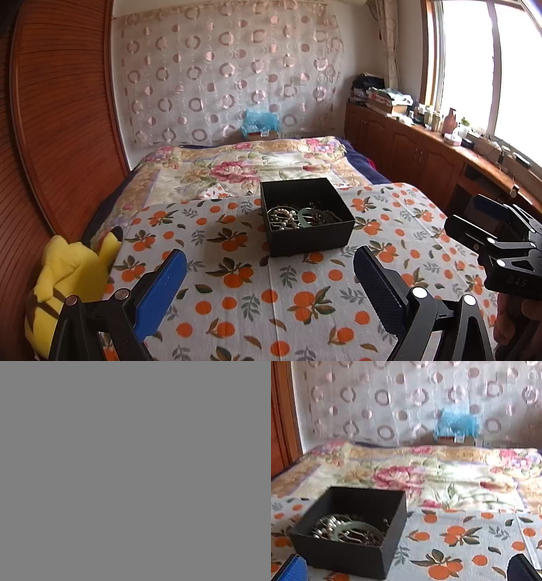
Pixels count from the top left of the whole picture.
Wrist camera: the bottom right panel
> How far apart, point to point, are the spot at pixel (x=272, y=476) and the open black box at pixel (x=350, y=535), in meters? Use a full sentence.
Between the spot at pixel (x=272, y=476) and the open black box at pixel (x=350, y=535), the distance is 1.098 meters.
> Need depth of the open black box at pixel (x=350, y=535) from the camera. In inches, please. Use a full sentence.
The open black box at pixel (x=350, y=535) is at a depth of 13.0 inches.
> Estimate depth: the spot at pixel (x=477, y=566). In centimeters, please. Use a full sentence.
Along the camera's viewing axis, the spot at pixel (x=477, y=566) is 29.1 centimeters out.
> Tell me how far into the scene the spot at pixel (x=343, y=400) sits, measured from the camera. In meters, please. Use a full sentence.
The spot at pixel (x=343, y=400) has a depth from the camera of 2.149 meters.
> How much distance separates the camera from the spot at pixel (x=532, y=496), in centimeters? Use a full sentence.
From where the picture was taken, the spot at pixel (x=532, y=496) is about 96.5 centimeters away.
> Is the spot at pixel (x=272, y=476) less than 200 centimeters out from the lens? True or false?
true
